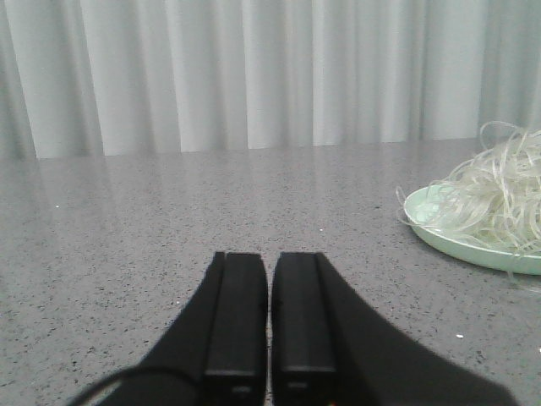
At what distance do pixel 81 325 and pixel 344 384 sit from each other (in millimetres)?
272

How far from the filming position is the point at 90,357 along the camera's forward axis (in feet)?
0.854

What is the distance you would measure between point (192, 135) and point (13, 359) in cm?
59.0

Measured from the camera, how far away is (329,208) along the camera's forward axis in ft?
1.562

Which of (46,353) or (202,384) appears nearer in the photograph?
(202,384)

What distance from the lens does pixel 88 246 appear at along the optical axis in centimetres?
41.9

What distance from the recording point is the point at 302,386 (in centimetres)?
7.6

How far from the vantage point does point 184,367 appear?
0.070 meters

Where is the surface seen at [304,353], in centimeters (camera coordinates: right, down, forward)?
(0.6, 3.2, 7.9)

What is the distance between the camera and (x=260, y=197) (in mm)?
530

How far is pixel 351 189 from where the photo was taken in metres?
0.536

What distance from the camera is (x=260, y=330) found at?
3.27 inches

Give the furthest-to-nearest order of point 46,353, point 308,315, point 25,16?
point 25,16
point 46,353
point 308,315

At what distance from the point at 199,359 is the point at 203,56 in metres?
0.766

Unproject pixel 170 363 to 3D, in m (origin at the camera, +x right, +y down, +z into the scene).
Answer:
(-0.017, 0.030, 0.070)

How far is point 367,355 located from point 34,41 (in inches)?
34.77

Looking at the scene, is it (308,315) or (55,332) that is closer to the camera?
(308,315)

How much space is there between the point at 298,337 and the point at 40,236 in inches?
17.73

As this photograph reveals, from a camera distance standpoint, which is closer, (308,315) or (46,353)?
(308,315)

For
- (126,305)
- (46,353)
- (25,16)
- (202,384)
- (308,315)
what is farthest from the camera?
(25,16)

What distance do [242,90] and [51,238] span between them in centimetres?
45.8

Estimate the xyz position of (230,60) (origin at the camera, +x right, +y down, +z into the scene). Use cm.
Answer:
(-7.7, -23.3, 78.2)

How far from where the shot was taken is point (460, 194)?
0.374 m
